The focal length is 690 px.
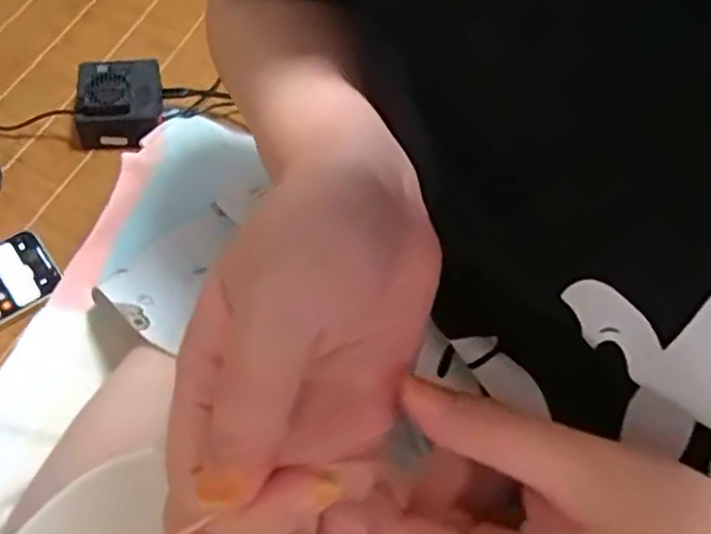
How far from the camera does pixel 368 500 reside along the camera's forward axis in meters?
0.23

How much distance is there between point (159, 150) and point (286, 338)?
0.44 meters

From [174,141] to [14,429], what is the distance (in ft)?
0.91

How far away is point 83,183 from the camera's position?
603 mm

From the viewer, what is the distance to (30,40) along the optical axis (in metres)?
0.65

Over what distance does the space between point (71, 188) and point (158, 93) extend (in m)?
0.12

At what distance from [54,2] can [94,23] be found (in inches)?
2.15

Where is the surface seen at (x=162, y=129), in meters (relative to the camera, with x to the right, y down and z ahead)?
(-0.179, -0.127, 0.604)

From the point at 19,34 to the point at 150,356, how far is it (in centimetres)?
45.7

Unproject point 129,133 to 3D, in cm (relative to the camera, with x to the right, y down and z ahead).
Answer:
(-21.2, -12.3, 60.2)

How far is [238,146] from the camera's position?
559 mm

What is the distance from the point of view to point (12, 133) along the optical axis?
592 mm

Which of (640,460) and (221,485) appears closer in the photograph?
(221,485)

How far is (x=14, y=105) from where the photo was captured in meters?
0.62

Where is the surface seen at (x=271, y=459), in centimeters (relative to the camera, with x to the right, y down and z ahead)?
(-2.2, 4.7, 17.2)

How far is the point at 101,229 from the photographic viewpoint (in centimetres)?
51.2

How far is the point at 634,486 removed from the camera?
0.23 m

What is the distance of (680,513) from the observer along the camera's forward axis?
23.5 cm

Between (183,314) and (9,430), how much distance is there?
5.93 inches
